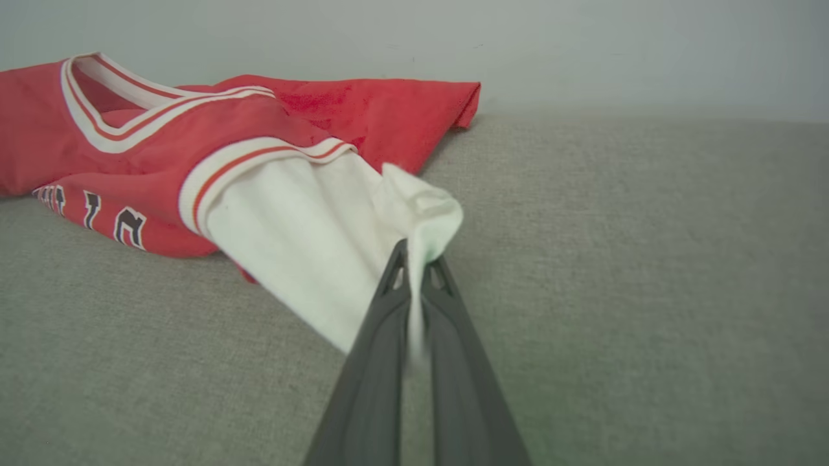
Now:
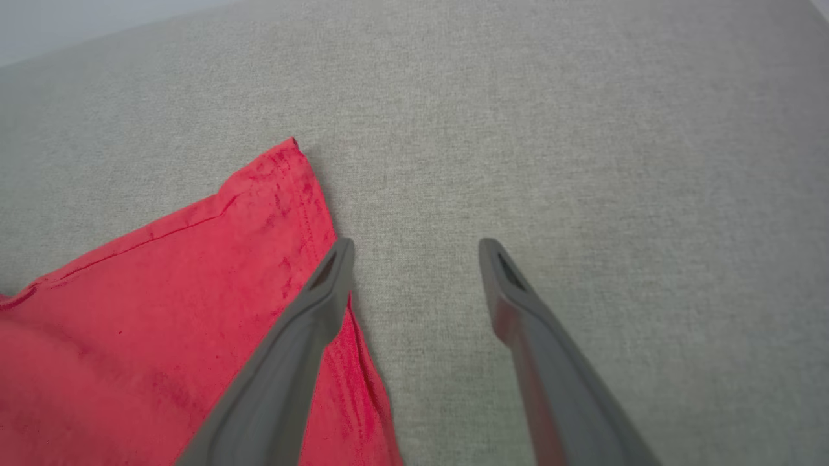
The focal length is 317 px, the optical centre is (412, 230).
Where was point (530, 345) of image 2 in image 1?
on the gripper
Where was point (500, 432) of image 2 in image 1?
out of view
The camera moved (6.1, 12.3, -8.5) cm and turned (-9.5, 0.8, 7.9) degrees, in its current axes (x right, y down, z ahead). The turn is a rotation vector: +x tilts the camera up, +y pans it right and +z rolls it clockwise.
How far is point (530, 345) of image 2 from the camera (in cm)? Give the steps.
Match in image 1: it moves with the camera, so can't triangulate
Estimated depth ~ 7.0 cm
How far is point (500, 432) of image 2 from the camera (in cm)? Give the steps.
Match in image 1: out of view, so can't triangulate
Estimated depth ~ 13.2 cm
